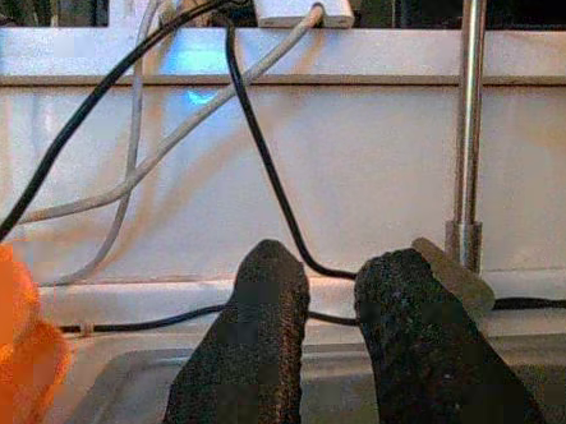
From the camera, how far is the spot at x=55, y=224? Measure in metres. 0.409 m
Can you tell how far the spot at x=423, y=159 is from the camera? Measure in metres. 0.425 m
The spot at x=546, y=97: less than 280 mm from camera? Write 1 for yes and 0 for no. 0
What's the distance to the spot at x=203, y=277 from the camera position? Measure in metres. 0.427 m
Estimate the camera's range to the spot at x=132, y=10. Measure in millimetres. 447 mm
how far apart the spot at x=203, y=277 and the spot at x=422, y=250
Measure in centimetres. 18.4 cm
